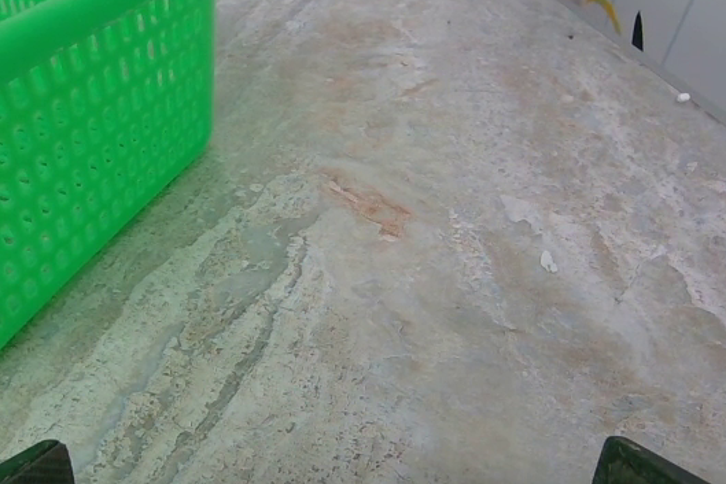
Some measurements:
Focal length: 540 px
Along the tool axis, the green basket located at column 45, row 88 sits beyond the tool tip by 7.8 centimetres.
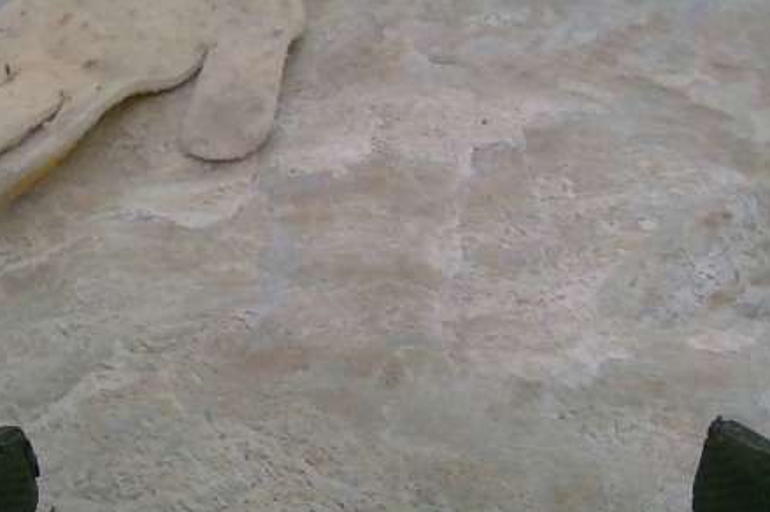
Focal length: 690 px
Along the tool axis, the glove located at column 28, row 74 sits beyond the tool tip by 18.2 centimetres.
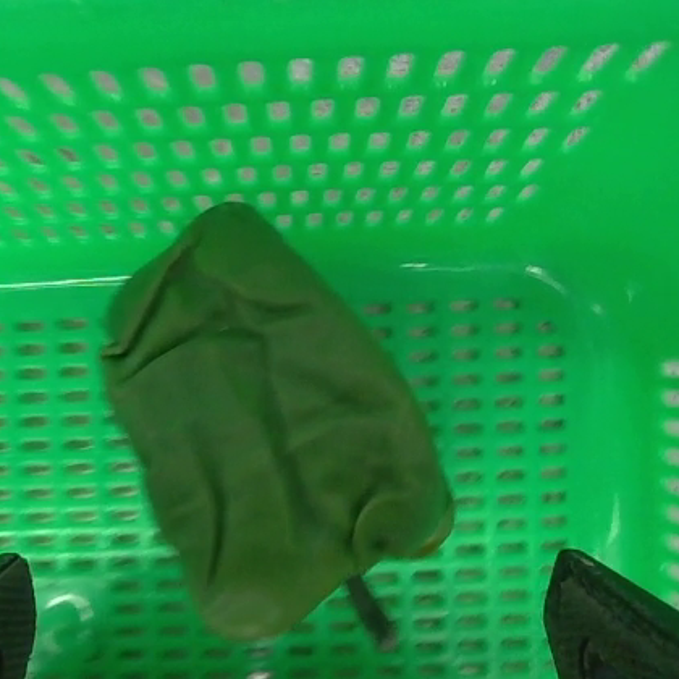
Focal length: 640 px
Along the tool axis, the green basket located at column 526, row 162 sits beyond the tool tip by 6.1 centimetres.
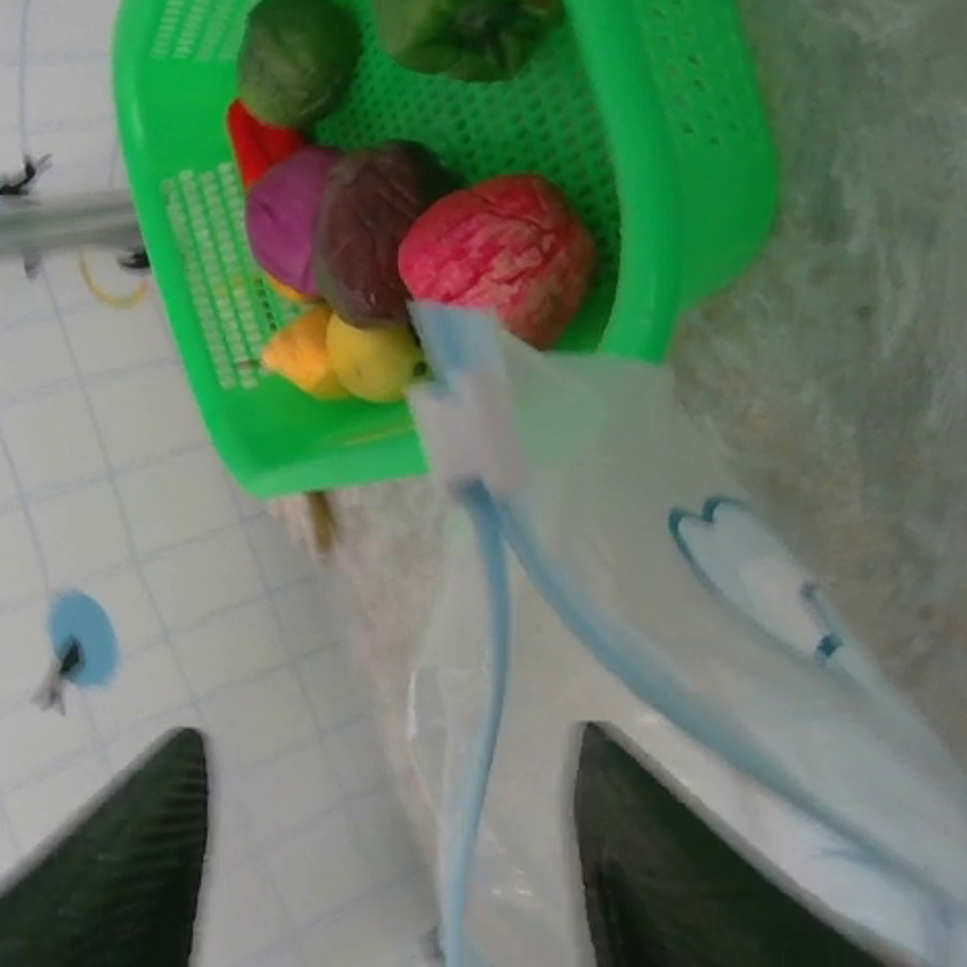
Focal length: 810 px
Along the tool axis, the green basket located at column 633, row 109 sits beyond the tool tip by 12.1 centimetres.
